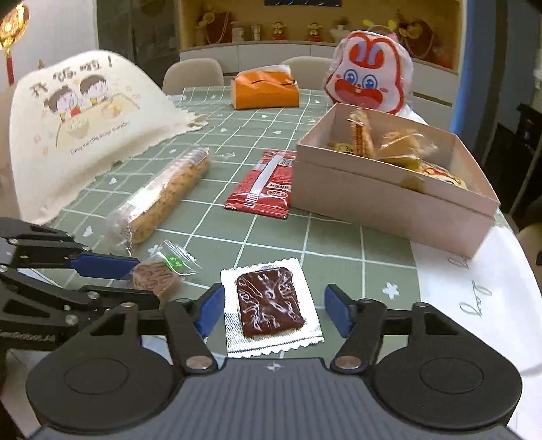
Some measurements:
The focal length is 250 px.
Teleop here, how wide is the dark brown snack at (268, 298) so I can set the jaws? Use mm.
39 mm

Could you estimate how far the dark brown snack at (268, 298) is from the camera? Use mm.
167 mm

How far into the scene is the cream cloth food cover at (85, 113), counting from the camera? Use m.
0.294 m

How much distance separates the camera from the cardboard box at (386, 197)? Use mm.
206 mm

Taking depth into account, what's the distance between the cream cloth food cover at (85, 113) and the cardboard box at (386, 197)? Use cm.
44.4 cm

